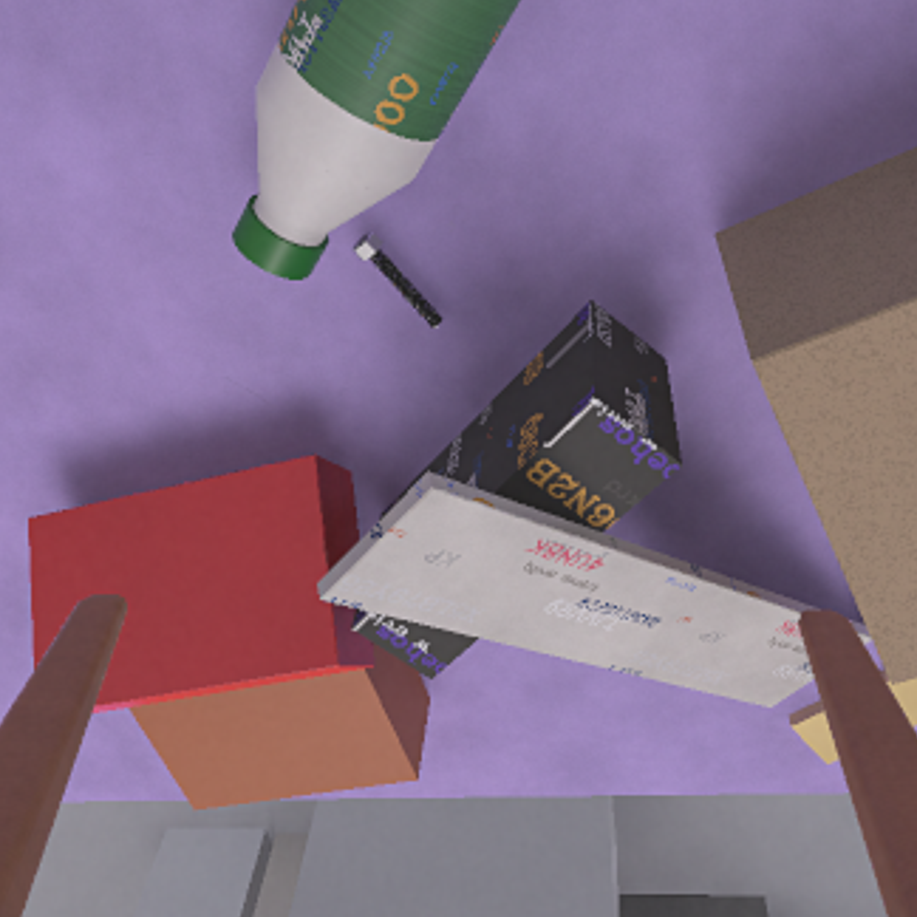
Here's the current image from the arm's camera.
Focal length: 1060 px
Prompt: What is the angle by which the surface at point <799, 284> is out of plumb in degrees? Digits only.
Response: 0

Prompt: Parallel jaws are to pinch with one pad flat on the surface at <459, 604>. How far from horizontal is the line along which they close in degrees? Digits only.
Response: 65

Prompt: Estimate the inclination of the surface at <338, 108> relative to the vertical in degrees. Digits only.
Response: 86

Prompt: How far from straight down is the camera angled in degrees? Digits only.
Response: 34

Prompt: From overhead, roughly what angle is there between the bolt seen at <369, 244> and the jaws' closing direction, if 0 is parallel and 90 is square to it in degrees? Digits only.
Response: 49

